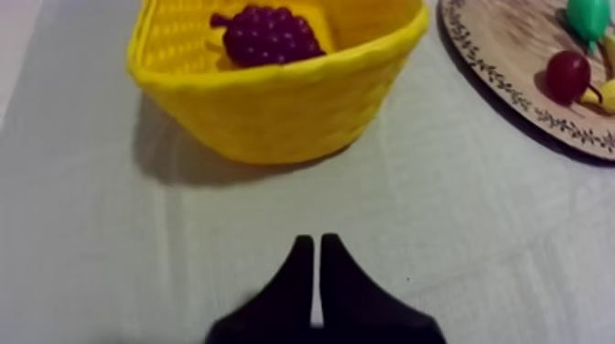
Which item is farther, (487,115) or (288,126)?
(487,115)

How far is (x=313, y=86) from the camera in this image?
180mm

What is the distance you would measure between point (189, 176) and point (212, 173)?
2.0cm

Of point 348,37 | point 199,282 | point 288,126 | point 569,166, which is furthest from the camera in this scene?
point 348,37

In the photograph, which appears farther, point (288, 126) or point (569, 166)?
point (569, 166)

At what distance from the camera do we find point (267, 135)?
0.224 m

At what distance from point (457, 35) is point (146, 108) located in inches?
12.78

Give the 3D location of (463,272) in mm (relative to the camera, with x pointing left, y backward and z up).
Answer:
(-112, -230, -70)

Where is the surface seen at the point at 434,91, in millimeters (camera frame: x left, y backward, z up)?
(-118, -309, 78)

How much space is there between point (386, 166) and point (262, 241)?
4.40 inches

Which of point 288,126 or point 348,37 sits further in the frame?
point 348,37

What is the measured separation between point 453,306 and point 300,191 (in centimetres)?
14.1

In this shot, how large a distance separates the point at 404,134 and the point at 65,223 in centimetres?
31.2

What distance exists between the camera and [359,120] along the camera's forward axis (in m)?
0.241

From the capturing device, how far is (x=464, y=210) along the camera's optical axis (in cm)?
25.3

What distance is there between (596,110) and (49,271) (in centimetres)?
56.4

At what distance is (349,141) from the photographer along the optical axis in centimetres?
26.7

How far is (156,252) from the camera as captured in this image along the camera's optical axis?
0.250 m

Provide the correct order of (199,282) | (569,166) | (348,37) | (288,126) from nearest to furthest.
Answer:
(288,126) < (199,282) < (569,166) < (348,37)

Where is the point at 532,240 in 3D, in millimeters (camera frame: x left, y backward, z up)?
(-178, -235, -52)

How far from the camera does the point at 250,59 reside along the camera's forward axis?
28.6cm

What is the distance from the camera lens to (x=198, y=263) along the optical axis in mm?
246

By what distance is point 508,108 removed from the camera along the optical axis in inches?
11.66
